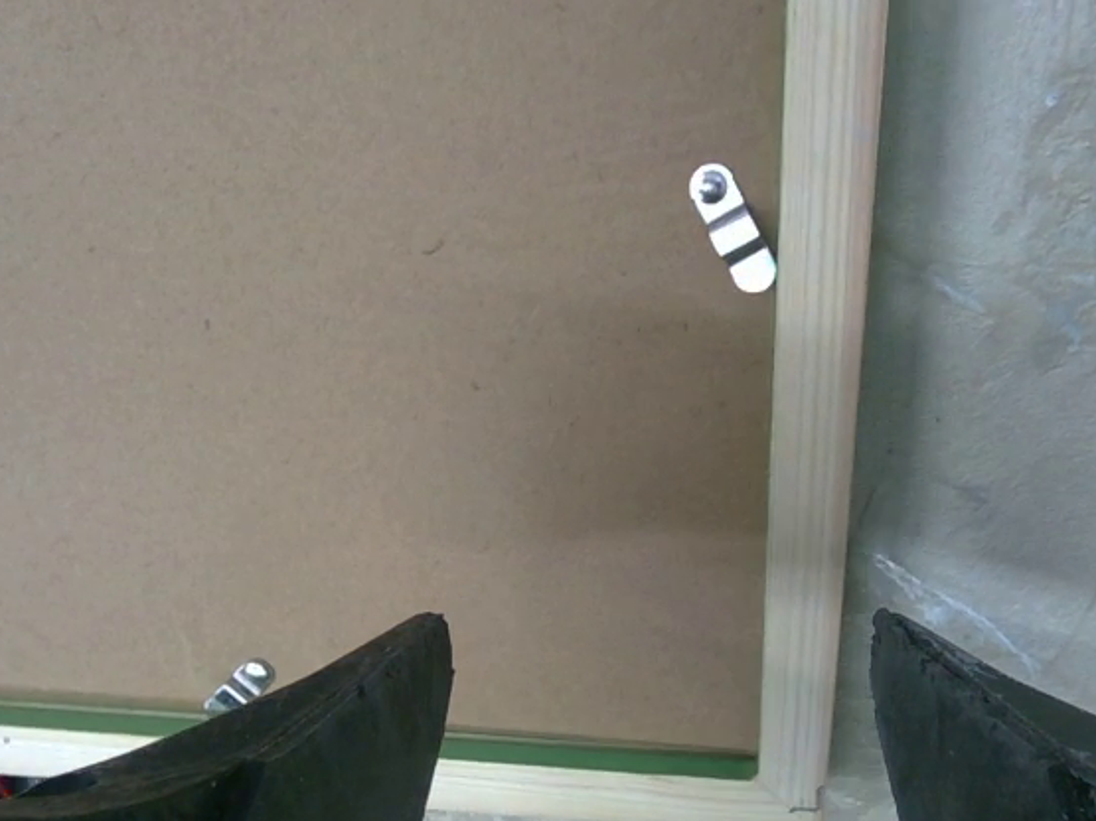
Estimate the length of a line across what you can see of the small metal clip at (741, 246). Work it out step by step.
True span ≈ 2.5 cm
Endpoints: (701, 166), (763, 290)
Span in pixels = √((763 − 701)² + (290 − 166)²) = 139 px
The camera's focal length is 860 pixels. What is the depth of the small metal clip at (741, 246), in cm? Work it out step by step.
Depth = focal length × true span ÷ span in pixels = 860 × 2.5 ÷ 139 = 15.5 cm
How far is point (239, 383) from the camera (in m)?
0.195
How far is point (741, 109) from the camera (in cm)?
15.1
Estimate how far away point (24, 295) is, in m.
0.198
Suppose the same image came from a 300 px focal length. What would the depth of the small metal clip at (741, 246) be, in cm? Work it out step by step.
Depth = focal length × true span ÷ span in pixels = 300 × 2.5 ÷ 139 = 5.4 cm
